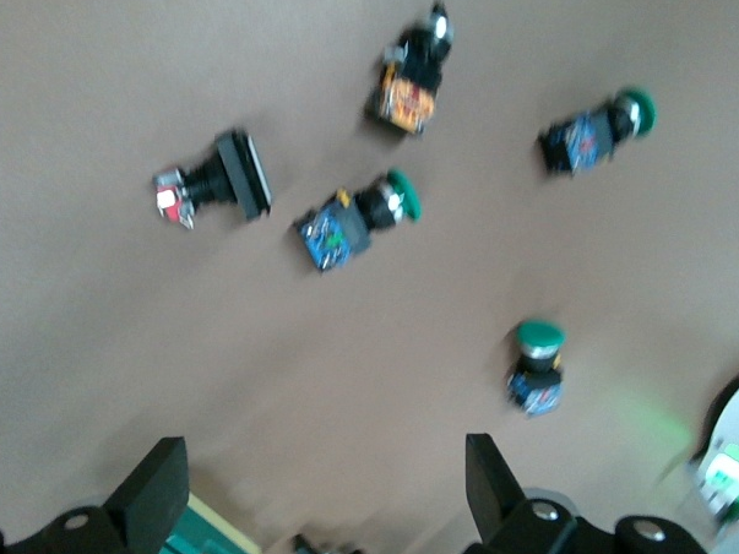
(1) how much left or right till im lined up with the load switch at (215, 541)
Solution: Left by 90 mm
(2) With 98 mm more along my pointing direction, would I still be short of the load switch at (215, 541)? (Y/N)
Solution: Y
(3) In the wrist camera, up or down from the end effector centerline, how far is the load switch at (215, 541)?
Solution: Down by 153 mm
